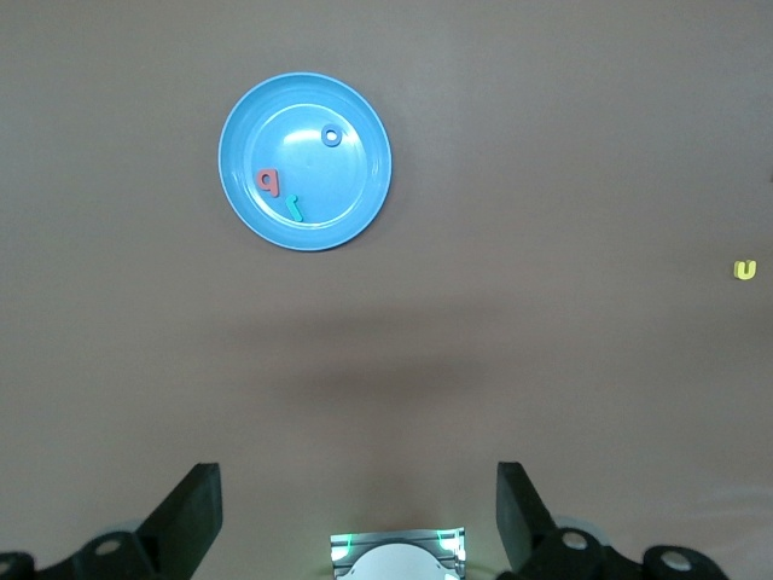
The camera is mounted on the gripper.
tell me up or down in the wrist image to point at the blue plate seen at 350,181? Up
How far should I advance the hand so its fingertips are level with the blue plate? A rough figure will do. 0.41 m
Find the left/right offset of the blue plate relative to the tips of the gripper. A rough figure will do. Left: 0.04 m
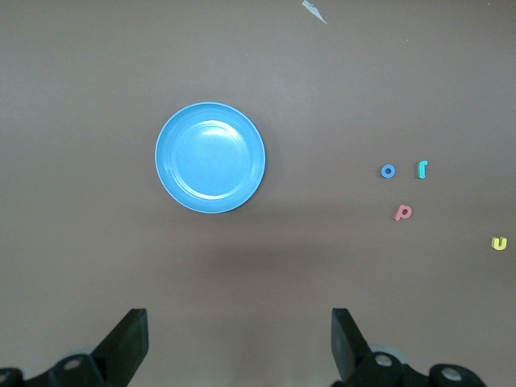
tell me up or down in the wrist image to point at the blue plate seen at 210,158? Up
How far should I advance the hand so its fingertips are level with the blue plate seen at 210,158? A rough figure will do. 0.42 m
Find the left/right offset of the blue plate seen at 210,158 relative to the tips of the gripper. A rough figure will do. Left: 0.08 m
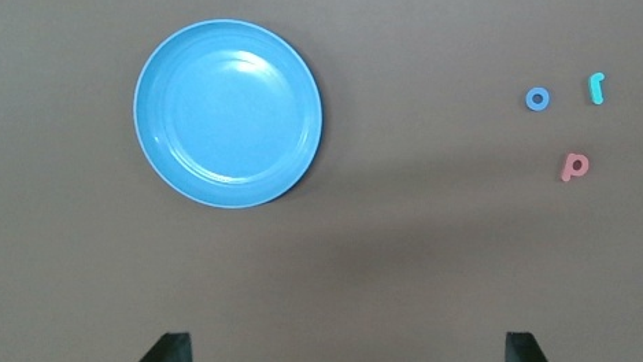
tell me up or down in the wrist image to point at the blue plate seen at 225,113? Up
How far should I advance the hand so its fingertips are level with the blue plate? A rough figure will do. 0.41 m
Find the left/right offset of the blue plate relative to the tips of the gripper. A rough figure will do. Left: 0.16 m
